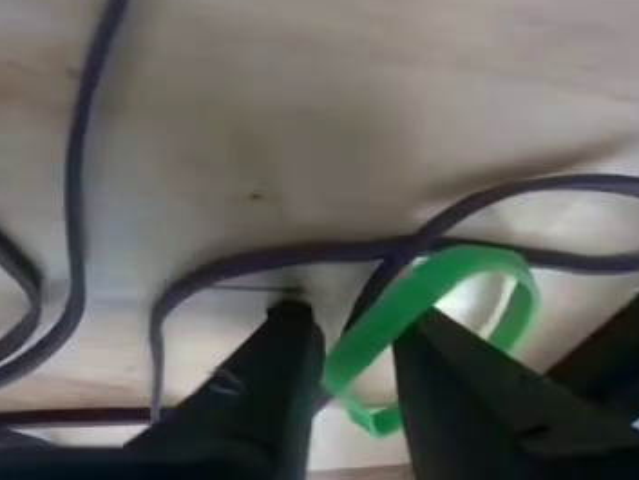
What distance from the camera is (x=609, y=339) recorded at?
0.127 meters

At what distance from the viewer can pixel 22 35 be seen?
2.35 inches

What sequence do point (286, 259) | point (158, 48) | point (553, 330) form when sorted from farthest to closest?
point (553, 330) → point (286, 259) → point (158, 48)

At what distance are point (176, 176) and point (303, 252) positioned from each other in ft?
0.073

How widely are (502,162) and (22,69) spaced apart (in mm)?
64

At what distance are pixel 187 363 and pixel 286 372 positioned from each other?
0.136ft

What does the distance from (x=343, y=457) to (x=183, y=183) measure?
0.101m

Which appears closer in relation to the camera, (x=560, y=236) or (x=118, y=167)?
(x=118, y=167)

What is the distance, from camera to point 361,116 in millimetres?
75

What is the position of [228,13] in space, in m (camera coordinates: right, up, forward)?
(-0.010, 0.024, 0.062)

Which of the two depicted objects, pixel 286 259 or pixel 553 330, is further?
pixel 553 330

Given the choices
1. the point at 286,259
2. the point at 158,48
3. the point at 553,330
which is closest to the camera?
the point at 158,48

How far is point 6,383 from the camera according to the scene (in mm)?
95

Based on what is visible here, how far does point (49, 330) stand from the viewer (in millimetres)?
91

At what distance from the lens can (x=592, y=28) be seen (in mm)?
70

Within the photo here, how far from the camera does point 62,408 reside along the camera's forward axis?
0.116 metres

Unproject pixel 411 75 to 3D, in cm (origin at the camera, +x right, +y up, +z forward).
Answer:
(1.1, 2.0, 7.1)

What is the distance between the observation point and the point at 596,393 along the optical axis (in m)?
0.134

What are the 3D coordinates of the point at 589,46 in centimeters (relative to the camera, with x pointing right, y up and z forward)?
(3.3, 2.4, 7.2)

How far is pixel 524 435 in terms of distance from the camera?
2.42 inches

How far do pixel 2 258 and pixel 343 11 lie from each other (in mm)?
55

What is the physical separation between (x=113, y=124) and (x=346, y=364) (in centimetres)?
5.5
